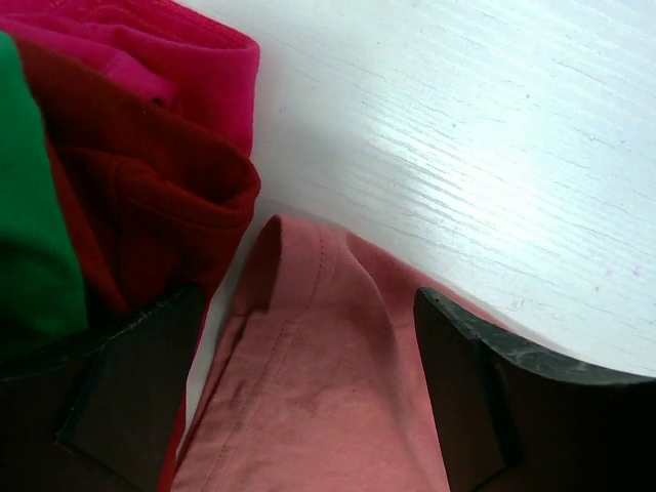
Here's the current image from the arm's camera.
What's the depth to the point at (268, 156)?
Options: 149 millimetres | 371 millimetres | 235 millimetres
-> 149 millimetres
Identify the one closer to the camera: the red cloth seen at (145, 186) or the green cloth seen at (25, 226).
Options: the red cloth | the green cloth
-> the green cloth
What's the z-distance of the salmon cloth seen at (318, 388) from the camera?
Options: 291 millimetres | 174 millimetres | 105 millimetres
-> 174 millimetres
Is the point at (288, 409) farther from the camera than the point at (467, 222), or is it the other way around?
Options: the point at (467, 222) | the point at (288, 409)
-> the point at (288, 409)
